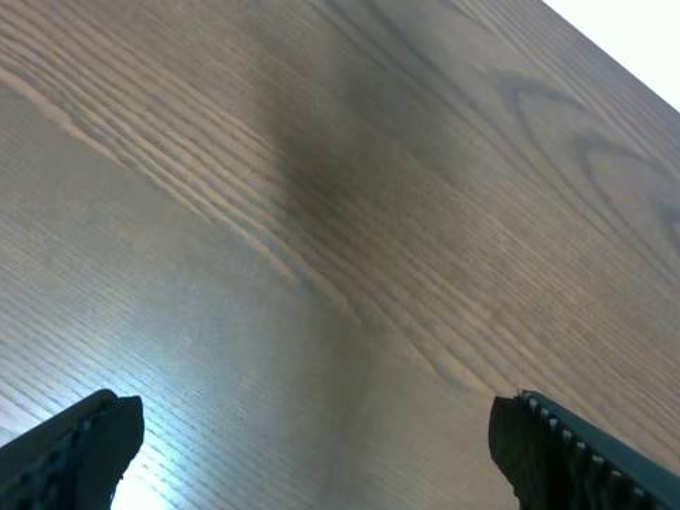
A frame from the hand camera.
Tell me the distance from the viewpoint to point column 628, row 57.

17.6in.

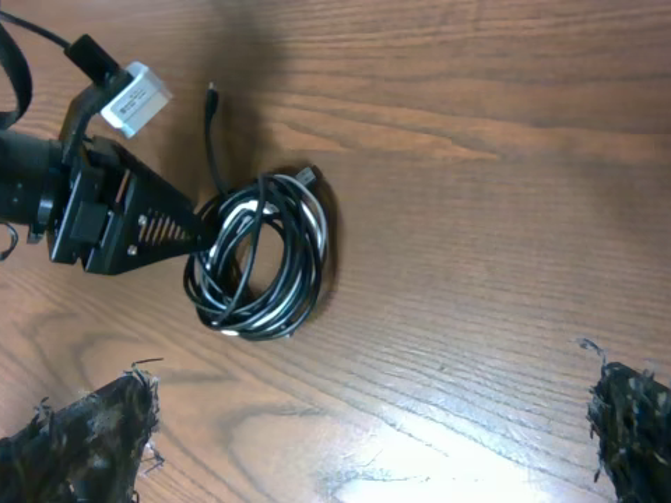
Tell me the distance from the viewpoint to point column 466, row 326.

10.4in.

